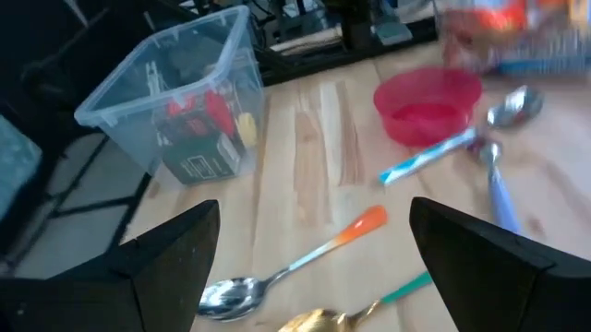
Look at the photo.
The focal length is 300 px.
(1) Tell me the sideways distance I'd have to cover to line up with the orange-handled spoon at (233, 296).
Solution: It's 65 mm left.
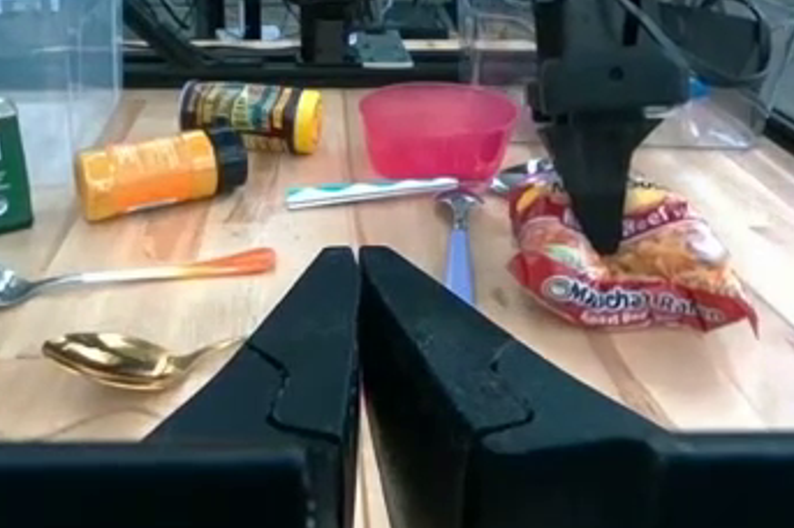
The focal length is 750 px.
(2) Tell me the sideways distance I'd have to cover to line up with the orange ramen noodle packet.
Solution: It's 171 mm right.
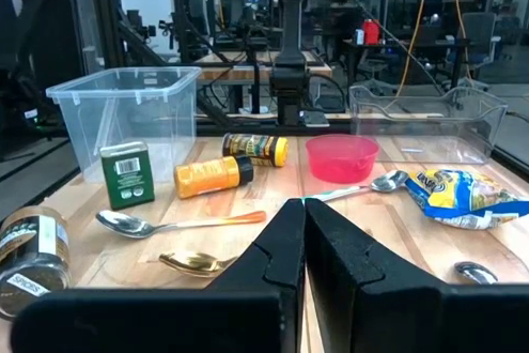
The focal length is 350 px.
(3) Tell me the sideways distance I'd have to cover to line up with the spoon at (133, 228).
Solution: It's 182 mm left.
